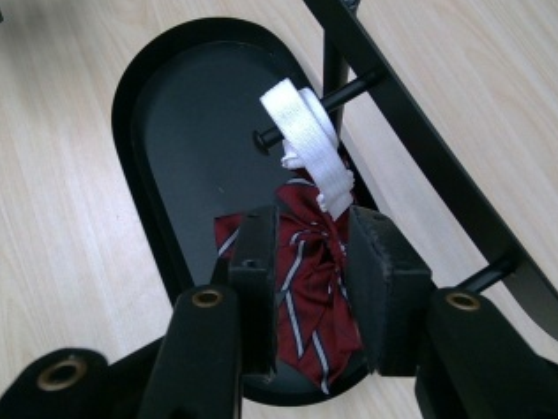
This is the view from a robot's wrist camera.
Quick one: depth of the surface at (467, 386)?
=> 0.053 m
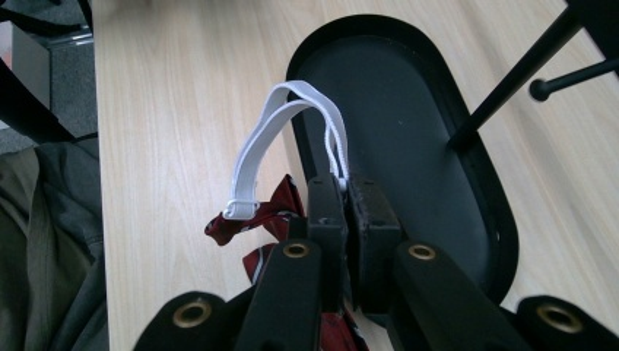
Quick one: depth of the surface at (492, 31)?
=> 0.341 m
